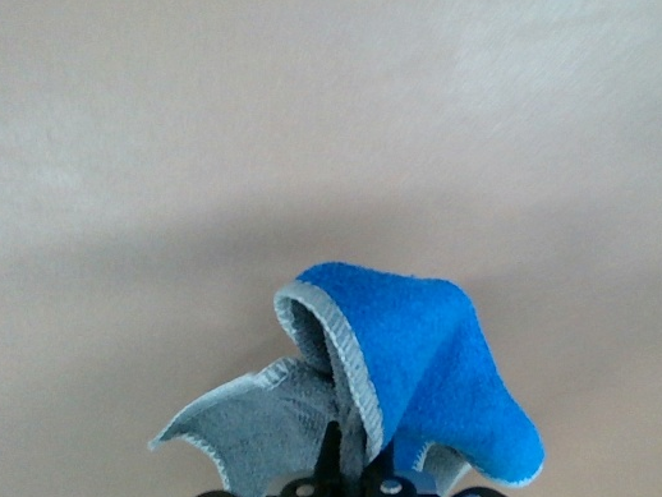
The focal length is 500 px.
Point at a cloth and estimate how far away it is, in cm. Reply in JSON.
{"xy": [395, 366], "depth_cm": 12.9}
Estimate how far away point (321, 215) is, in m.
0.247
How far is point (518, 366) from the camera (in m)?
0.265
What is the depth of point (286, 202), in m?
0.246
